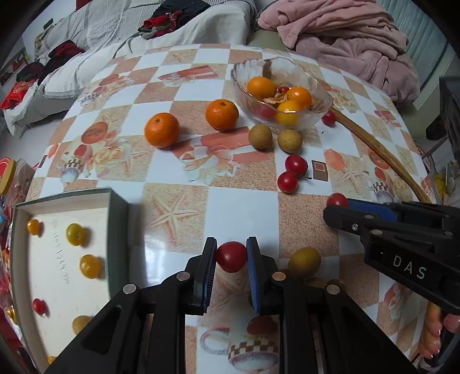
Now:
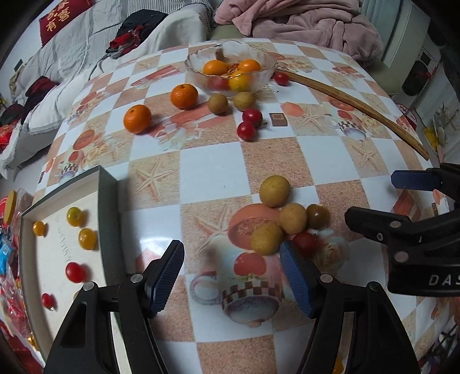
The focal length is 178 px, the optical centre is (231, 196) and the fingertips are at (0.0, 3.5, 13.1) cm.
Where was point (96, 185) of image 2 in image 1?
[104, 206]
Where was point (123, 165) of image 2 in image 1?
[137, 185]
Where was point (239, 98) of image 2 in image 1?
[286, 138]
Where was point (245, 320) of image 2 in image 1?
[246, 368]
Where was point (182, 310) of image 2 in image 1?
[189, 354]
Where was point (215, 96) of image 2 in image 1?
[260, 127]
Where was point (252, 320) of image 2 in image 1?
[253, 369]
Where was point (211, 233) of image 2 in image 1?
[231, 293]
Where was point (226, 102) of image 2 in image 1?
[270, 137]
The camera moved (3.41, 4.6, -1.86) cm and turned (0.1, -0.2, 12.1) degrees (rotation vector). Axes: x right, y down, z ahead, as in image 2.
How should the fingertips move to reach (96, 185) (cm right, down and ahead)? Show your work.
In image 1: (104, 206)
Lens distortion: too large to triangulate
Depth: about 15.9 cm
Right of the camera: about -15.5 cm
Down from the camera: about -1.2 cm
Offset = (right, down, depth) - fingertips = (-15.5, -1.2, 15.9) - (0.0, 3.5, 13.1) = (-15.5, -4.7, 2.8) cm
Between the fingers? no
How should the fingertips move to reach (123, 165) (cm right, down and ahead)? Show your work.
In image 1: (137, 185)
Lens distortion: too large to triangulate
Depth: about 18.1 cm
Right of the camera: about -12.9 cm
Down from the camera: about -3.7 cm
Offset = (right, down, depth) - fingertips = (-12.9, -3.7, 18.1) - (0.0, 3.5, 13.1) = (-12.9, -7.2, 5.0) cm
Between the fingers? no
